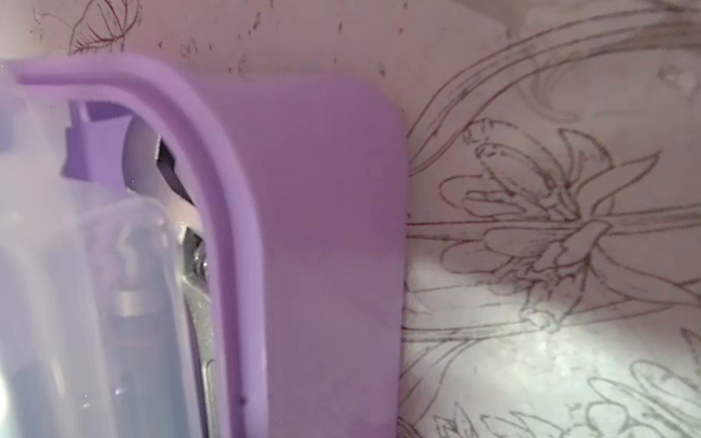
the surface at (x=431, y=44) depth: 12 centimetres
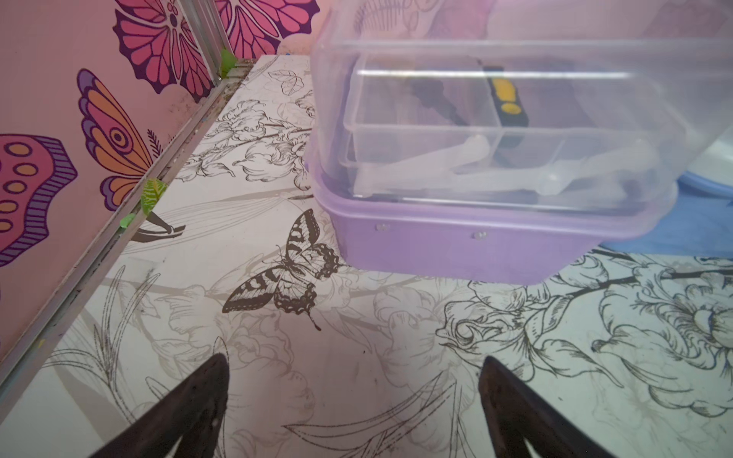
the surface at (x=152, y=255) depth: 20 centimetres
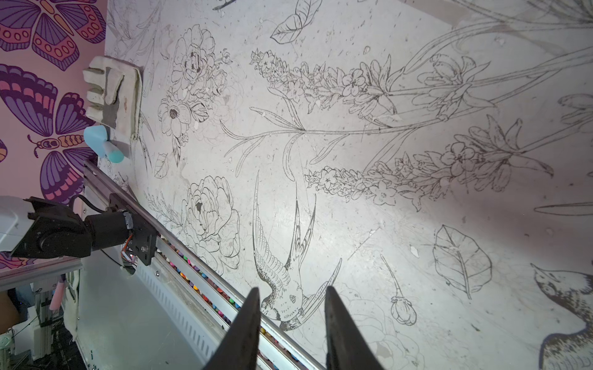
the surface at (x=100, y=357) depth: 57 centimetres
